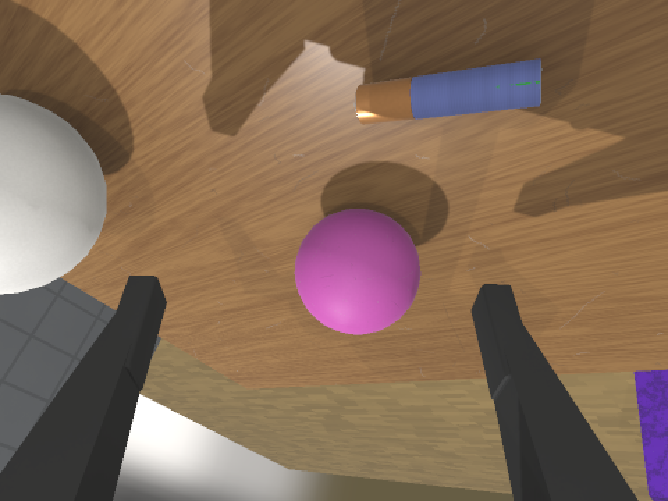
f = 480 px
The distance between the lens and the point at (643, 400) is 1903 millimeters.
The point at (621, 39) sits 108 millimeters from the camera.
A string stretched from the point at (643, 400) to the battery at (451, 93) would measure 2213 millimeters.
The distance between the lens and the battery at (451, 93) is 117 millimeters.
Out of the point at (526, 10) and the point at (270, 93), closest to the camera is the point at (526, 10).
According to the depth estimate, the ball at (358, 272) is 145 millimeters from the camera.
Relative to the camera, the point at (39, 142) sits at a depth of 142 millimeters.
